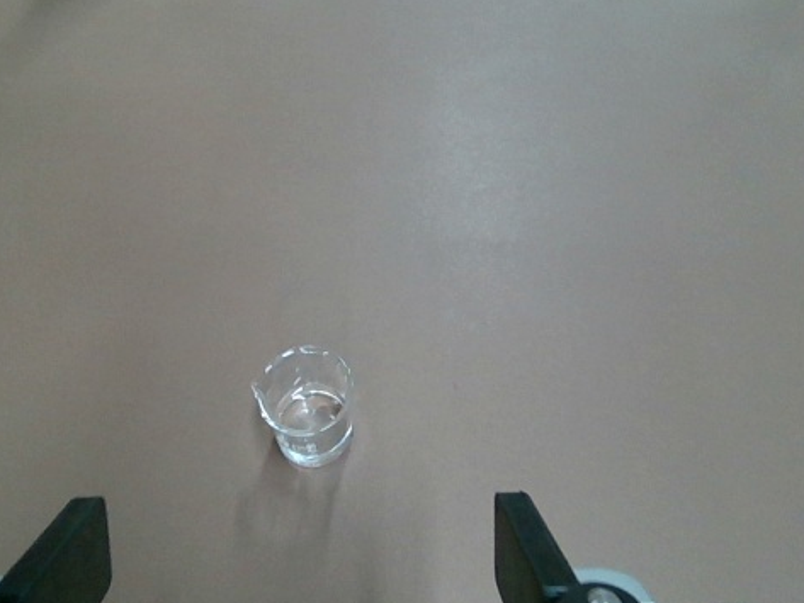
- If the gripper were to line up with the cup at (303, 393), would it shift left or right? Use a full sentence.
- Relative to my fingers, the cup at (303, 393) is on my left.
- how far ahead along the gripper direction is the cup at (303, 393)
Use a full sentence.
- In the gripper's forward direction, the gap from the tips to the cup at (303, 393) measures 9.3 inches.
